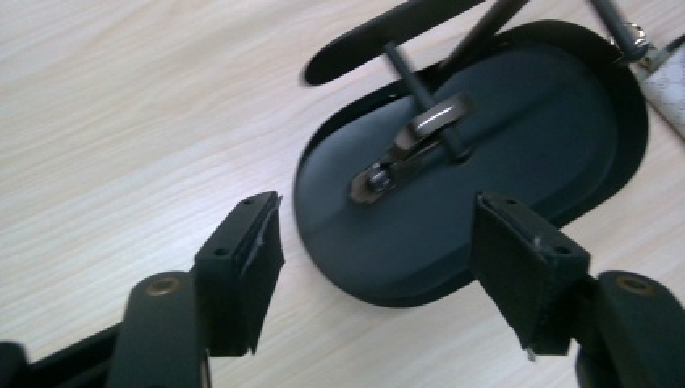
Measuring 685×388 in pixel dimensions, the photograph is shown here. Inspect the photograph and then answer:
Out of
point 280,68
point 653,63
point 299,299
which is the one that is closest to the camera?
point 299,299

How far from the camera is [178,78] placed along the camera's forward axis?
0.892ft

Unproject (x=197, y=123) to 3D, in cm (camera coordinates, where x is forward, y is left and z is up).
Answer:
(26.9, 11.2, 5.4)

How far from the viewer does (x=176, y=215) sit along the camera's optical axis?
0.259m

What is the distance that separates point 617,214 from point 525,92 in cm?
12.8

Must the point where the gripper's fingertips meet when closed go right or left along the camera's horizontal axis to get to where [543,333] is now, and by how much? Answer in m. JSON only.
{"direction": "right", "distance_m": 0.033}

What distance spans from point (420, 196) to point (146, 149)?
21.3cm

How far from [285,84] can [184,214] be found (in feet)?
0.413

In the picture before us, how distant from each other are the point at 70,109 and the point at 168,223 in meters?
0.115

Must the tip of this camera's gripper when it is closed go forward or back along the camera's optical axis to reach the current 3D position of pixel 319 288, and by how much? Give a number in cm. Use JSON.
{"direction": "forward", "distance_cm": 14.8}

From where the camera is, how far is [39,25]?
0.267 metres

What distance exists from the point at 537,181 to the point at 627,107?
0.100 metres

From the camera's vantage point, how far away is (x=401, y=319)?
0.869ft

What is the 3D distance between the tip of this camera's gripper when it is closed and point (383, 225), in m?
0.161

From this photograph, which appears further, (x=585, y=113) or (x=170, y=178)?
(x=585, y=113)

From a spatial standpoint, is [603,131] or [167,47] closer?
[167,47]

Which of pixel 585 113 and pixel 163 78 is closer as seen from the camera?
pixel 163 78

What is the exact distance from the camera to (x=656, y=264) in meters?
0.290

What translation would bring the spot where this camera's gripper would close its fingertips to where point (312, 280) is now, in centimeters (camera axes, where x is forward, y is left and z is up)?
(14.8, 3.2, -5.7)

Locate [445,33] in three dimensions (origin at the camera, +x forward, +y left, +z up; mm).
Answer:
(299, -88, 138)

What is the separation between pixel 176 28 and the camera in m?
0.277

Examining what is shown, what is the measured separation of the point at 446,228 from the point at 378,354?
109 mm

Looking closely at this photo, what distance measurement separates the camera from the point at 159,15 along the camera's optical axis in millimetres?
277

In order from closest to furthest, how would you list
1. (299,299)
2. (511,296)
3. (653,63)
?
(511,296)
(299,299)
(653,63)

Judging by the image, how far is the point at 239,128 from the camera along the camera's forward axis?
27.2cm

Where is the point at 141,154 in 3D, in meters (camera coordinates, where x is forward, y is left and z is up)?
(0.262, 0.151, 0.030)

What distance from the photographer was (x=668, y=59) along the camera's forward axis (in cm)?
29.7
